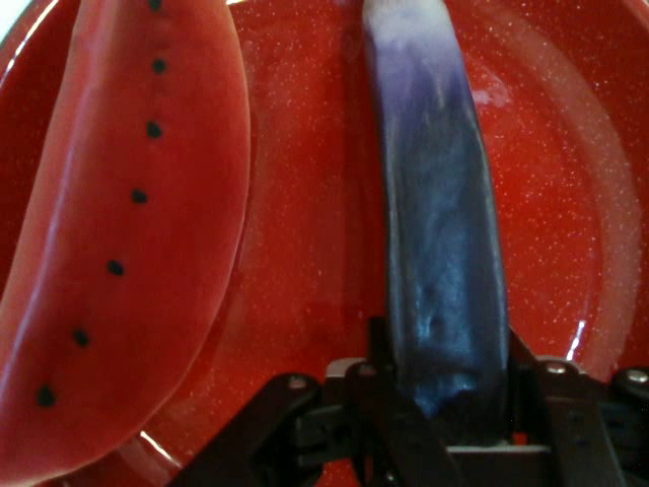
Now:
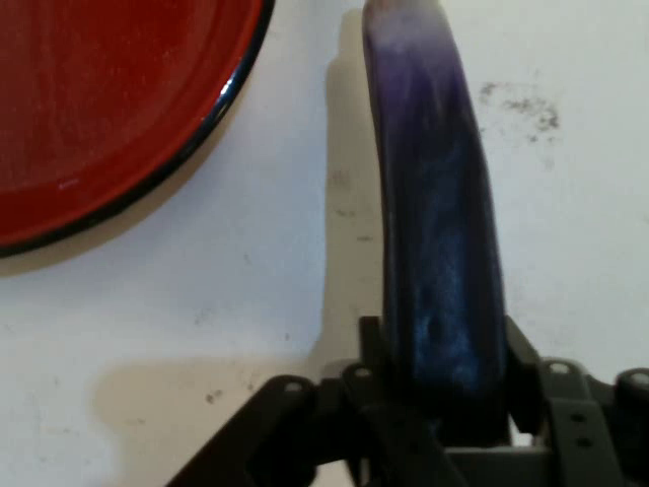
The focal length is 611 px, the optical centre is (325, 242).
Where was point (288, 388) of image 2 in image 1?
on the gripper
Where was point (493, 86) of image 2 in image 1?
out of view
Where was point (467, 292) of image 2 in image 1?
moved
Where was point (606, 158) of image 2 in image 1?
out of view
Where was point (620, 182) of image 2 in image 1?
out of view
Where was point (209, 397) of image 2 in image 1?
out of view
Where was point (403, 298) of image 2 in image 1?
moved
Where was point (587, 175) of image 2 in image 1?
out of view
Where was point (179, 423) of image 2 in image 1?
out of view
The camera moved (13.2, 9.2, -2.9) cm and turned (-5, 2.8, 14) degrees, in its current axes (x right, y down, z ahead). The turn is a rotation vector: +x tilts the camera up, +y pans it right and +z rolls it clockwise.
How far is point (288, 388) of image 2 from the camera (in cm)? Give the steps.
Same point in image 1: it moves with the camera, so can't triangulate
Depth by eye ≈ 13.4 cm
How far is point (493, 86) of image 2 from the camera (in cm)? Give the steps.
Same point in image 1: out of view, so can't triangulate
Depth by eye ≈ 25.1 cm
